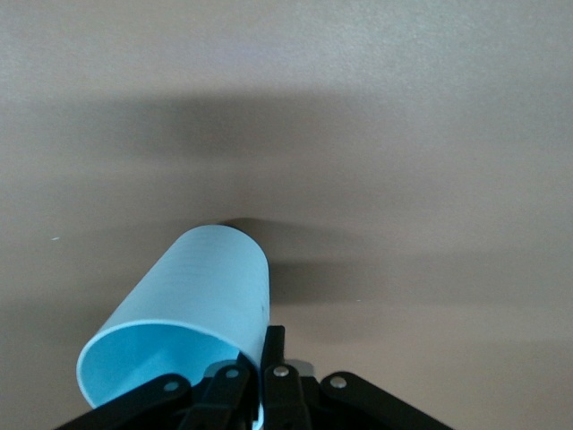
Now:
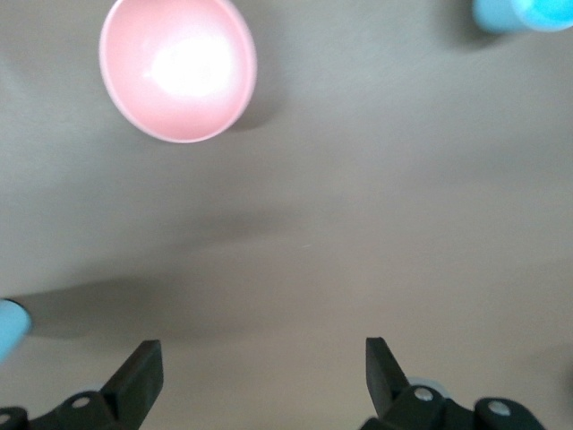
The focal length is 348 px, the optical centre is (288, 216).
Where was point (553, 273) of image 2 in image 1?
[513, 368]
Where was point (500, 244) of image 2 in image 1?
[420, 299]
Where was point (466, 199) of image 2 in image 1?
[357, 199]
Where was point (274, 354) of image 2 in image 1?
[16, 416]
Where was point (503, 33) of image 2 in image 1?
out of view
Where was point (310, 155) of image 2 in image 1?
[30, 48]
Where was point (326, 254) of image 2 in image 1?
[86, 262]
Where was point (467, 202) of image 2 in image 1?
[360, 207]
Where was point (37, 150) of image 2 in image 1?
out of view
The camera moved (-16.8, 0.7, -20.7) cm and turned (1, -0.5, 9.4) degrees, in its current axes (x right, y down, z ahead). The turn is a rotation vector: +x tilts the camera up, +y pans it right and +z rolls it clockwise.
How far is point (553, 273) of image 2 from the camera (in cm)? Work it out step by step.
Same point in image 1: (513, 368)
Lens distortion: small
With the camera's turn undone = (513, 368) rotated by (-1, 0.5, -9.4) degrees = (542, 337)
Disparity in y = 337 - 273 = 64 px
Pixels from centre = 337 - 216 = 121 px
Depth = (focal length × move down - pixels from centre × move ahead) / disparity = (348 × 0.7 - 121 × (-20.7)) / 64 = (243.6 - (-2504.7)) / 64 = 2748.3 / 64 = 42.9 cm
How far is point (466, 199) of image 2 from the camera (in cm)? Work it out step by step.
Same point in image 1: (357, 199)
Lens distortion: small
With the camera's turn undone = (357, 199) rotated by (-1, 0.5, -9.4) degrees = (357, 194)
Disparity in x = 357 - 466 = -109 px
Pixels from centre = 357 - 288 = 69 px
Depth = (focal length × move right - pixels from centre × move ahead) / disparity = (348 × (-16.8) - 69 × (-20.7)) / (-109) = (-5846.4 - (-1428.3)) / (-109) = -4418.1 / (-109) = 40.5 cm
